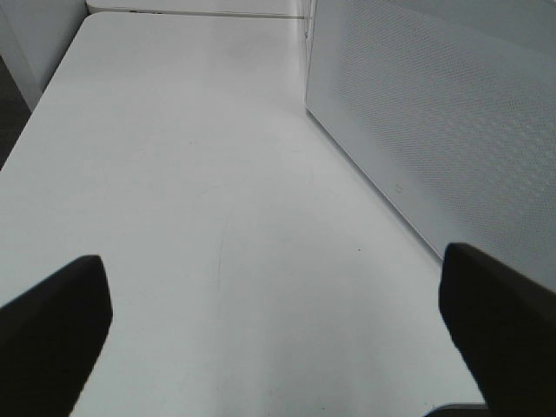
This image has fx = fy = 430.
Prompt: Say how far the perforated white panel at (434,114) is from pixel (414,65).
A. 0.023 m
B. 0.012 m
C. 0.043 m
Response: C

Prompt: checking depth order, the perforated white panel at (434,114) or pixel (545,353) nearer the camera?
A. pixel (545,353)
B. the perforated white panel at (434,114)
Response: A

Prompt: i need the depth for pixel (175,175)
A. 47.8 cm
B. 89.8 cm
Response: A

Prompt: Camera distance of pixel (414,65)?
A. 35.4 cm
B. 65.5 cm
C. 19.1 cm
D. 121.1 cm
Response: A

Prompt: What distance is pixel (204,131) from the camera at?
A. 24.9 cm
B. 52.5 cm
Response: B

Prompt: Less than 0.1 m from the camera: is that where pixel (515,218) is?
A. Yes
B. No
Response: B

